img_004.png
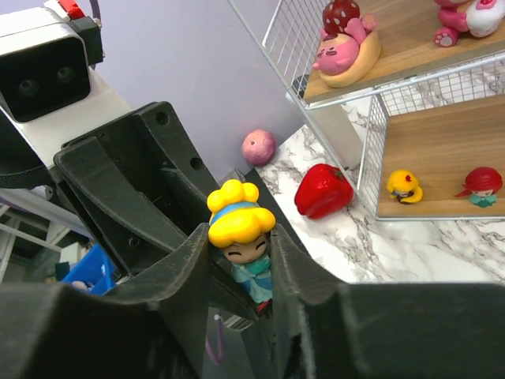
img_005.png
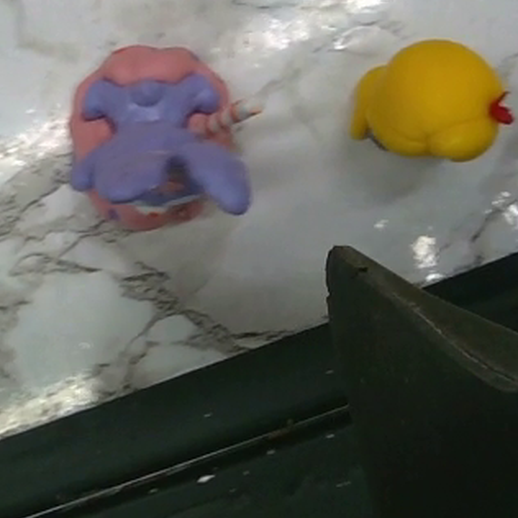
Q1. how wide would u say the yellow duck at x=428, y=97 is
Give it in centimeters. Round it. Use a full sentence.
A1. From the image, the width of the yellow duck at x=428, y=97 is estimated at 3 centimeters.

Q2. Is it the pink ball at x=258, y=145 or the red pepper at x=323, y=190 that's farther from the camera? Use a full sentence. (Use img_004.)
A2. Ranking the pink ball at x=258, y=145 and the red pepper at x=323, y=190 by depth, the farther comes out as the pink ball.

